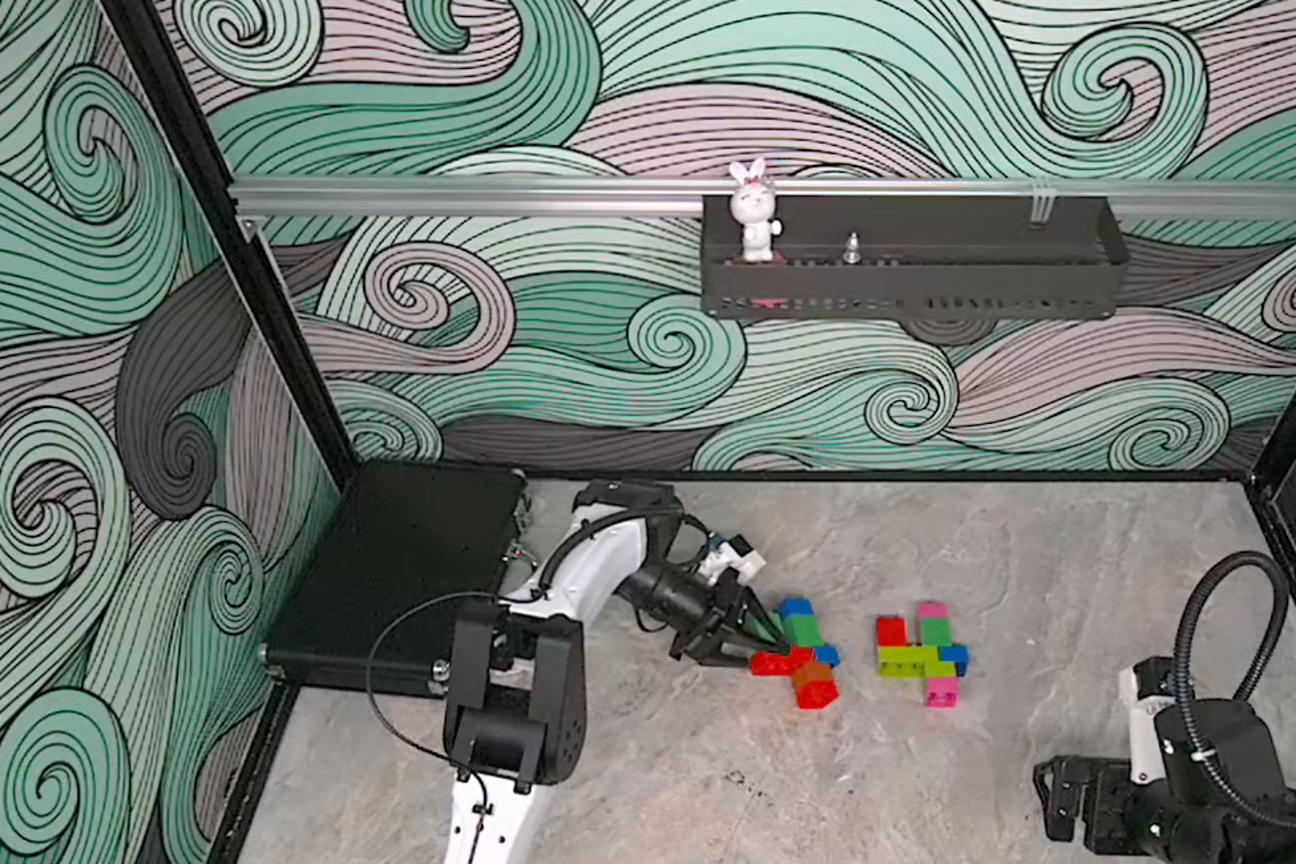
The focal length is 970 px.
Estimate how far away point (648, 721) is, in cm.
101.6
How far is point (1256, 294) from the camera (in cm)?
107.9
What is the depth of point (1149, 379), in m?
1.18
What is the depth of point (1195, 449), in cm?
125.7
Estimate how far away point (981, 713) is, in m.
1.02
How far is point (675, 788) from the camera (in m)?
0.96
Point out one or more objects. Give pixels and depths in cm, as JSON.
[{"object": "black case", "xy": [410, 553], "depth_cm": 109.2}]
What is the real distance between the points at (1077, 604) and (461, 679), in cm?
70.8
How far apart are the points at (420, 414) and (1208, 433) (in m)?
1.00
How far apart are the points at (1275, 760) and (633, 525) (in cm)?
52.4
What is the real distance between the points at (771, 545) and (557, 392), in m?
0.33
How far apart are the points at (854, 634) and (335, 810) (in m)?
0.56
